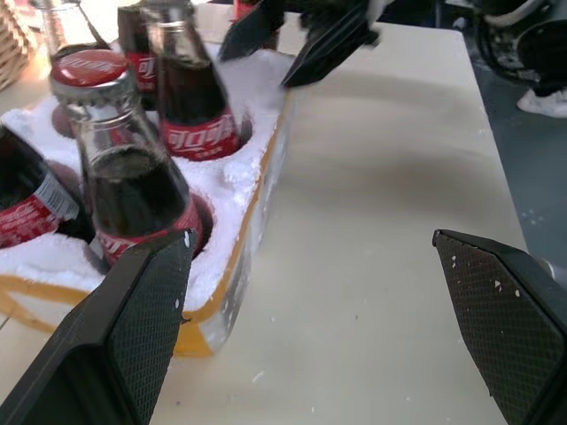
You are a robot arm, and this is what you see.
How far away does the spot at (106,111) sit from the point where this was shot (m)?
Roughly 0.126 meters

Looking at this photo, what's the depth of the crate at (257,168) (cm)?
Roughly 20.6 centimeters

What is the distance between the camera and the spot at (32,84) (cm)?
Roughly 41.8 centimeters

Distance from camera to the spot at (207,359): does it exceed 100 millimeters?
Yes

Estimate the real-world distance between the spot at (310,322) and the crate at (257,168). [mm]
Roughly 118 millimeters

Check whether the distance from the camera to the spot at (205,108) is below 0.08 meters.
No

